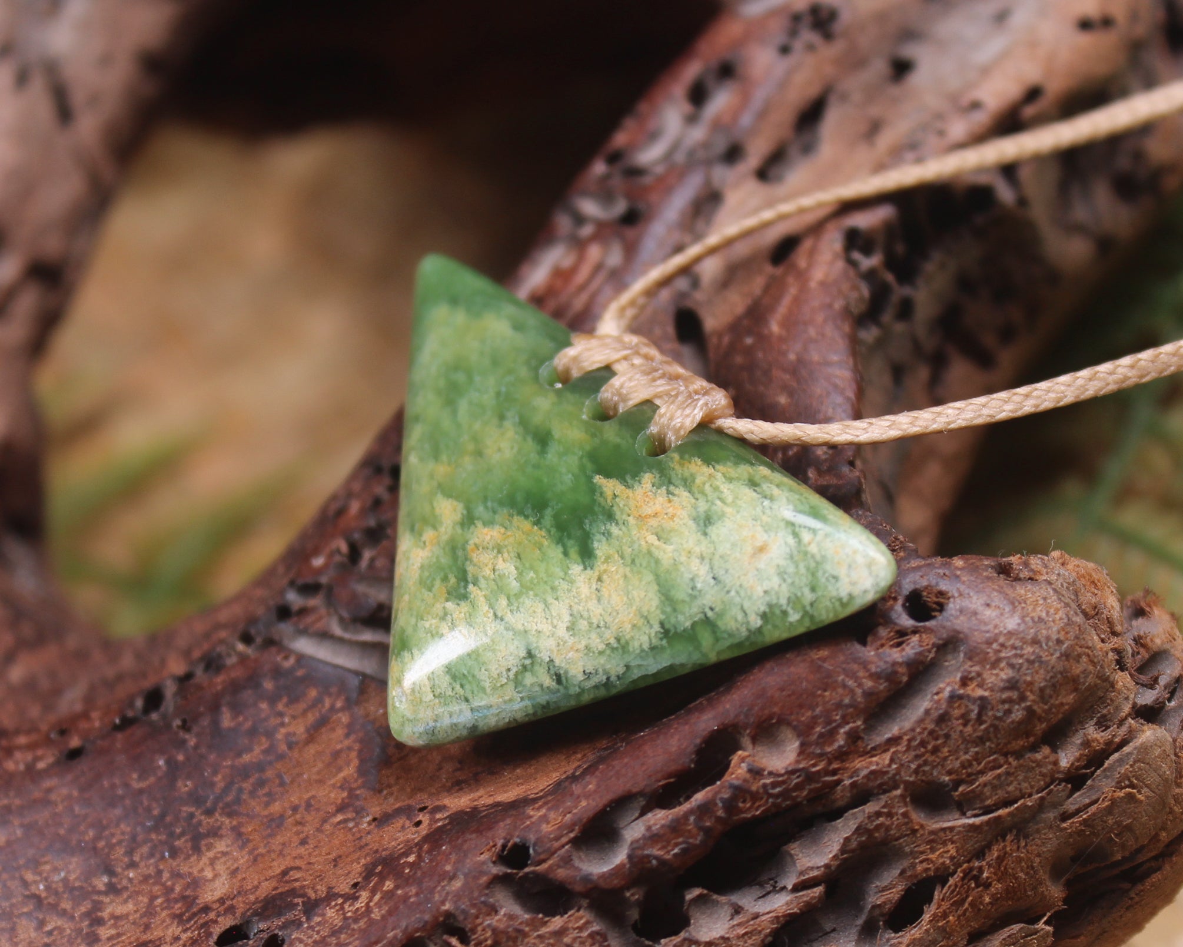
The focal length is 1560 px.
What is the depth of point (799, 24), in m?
0.137
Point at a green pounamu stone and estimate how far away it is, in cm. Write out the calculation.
Location: (581, 534)
Edges: (404, 463), (826, 623)
Size in the image = sqrt((826 - 404)**2 + (623 - 463)**2) = 451 px
Real size ~ 3.2 cm
Depth = focal length * real size / size in the image = 1560 * 3.2 / 451 = 11.1 cm
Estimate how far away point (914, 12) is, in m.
0.137
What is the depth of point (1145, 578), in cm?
14.0
